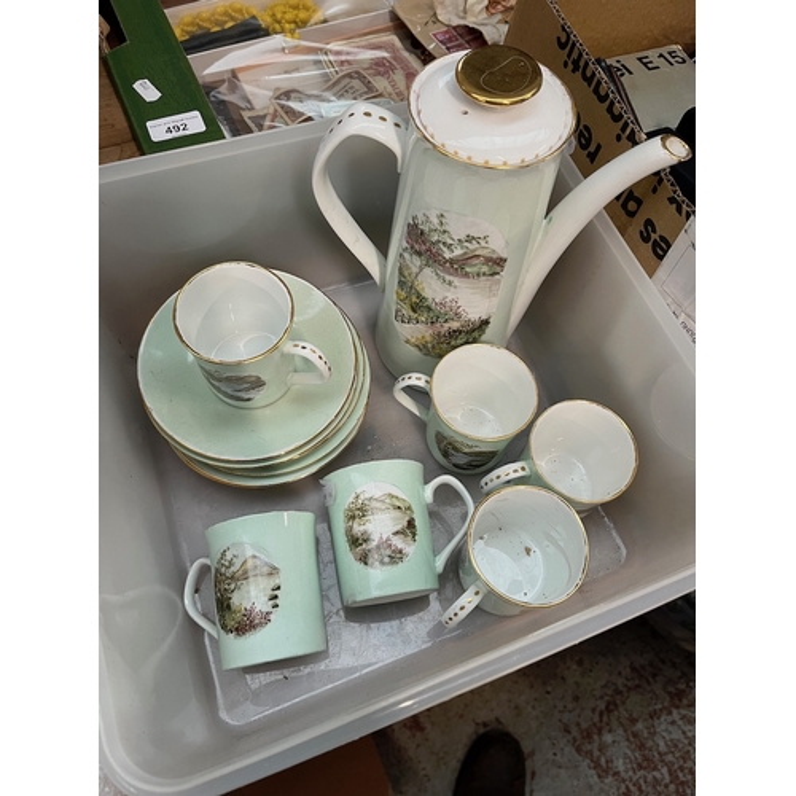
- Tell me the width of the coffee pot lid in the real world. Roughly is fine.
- 7 centimeters
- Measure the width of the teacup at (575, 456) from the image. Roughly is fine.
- 6 centimeters
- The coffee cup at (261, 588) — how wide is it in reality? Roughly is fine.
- 7 centimeters
